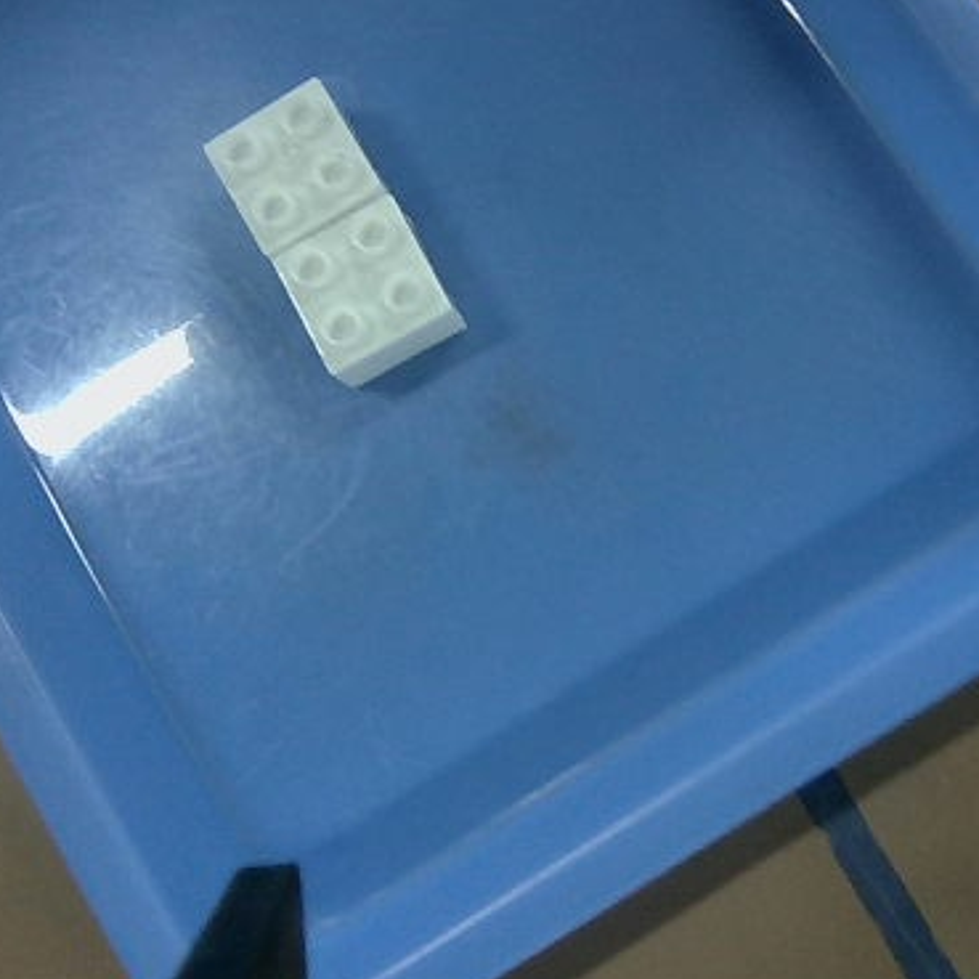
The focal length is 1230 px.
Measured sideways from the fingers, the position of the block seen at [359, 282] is six centimetres left.
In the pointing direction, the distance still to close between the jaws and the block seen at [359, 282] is thirteen centimetres.
